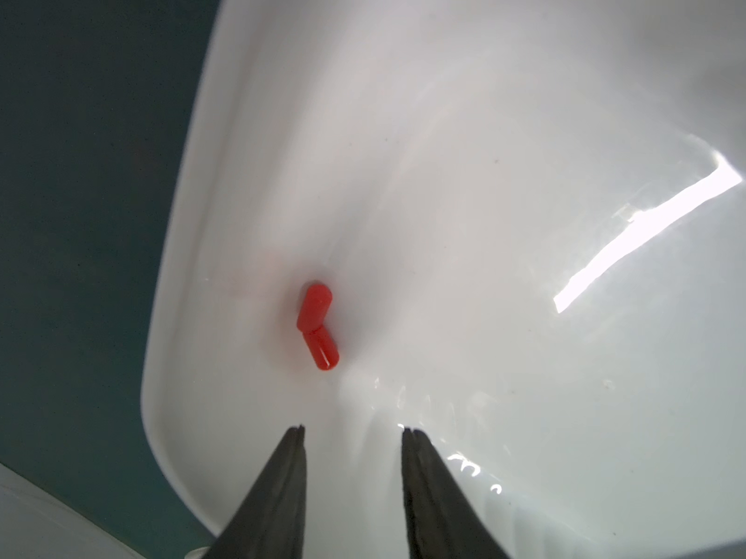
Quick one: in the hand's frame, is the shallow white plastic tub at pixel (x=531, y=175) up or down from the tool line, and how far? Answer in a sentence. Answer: The gripper's vertical error to the shallow white plastic tub at pixel (x=531, y=175), expressed in its own frame, is 7.2 centimetres up.
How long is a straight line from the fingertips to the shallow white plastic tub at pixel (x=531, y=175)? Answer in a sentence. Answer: Right now, the shallow white plastic tub at pixel (x=531, y=175) is 8.9 centimetres from the gripper tips.
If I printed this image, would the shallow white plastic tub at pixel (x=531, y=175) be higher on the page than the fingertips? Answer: Yes.
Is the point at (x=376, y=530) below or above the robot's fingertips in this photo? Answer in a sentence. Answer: In the photo, the point at (x=376, y=530) is below the robot's fingertips.
